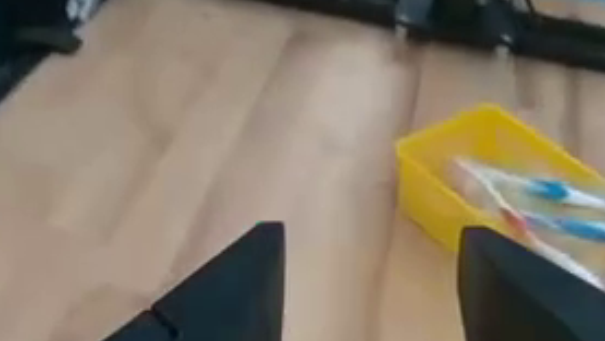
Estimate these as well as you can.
What's the z-distance of the spot at [247, 62] from the camera? Measure in centimetres. Tell me briefly. -> Roughly 67.9 centimetres from the viewpoint.
Which sits in front relative to the camera, the spot at [350, 261] or the spot at [564, 119]? Tell me briefly. -> The spot at [350, 261], by the look of it.
is the spot at [151, 318] closer than 10 centimetres to the camera
Reply YES or NO. -> YES.
